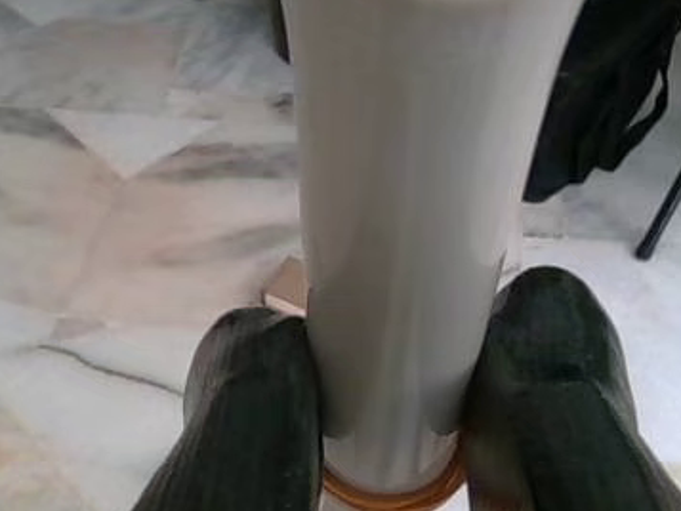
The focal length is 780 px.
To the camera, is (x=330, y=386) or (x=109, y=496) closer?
(x=330, y=386)

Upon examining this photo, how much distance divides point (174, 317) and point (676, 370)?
63.7 cm

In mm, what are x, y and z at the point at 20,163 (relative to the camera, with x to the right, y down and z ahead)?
(-488, -140, 1176)

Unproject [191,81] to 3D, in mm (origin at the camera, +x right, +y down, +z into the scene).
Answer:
(-257, -299, 1348)

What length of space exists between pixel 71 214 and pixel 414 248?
1.105 m

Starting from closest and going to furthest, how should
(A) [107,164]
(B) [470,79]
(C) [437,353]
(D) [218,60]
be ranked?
(B) [470,79] < (C) [437,353] < (A) [107,164] < (D) [218,60]

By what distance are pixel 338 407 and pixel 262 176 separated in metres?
1.106

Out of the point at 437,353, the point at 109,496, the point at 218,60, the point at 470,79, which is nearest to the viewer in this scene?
the point at 470,79

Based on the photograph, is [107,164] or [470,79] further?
[107,164]

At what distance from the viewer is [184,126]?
1257 mm

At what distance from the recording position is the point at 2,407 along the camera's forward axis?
0.882 metres

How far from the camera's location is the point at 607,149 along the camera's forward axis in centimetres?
119.6

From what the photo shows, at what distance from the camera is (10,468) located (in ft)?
2.727

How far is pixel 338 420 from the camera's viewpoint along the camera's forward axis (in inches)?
3.61

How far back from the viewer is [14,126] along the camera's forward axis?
4.051 feet

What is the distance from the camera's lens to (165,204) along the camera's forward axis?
112.5 cm

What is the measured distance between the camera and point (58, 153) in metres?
1.195

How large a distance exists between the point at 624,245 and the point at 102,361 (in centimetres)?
73.8

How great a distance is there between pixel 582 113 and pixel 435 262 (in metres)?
1.081

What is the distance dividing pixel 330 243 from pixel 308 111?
1.3 centimetres

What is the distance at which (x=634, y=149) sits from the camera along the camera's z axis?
1271 millimetres

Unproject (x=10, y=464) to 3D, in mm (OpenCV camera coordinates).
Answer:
(-367, 233, 835)

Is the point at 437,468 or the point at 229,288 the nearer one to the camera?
the point at 437,468
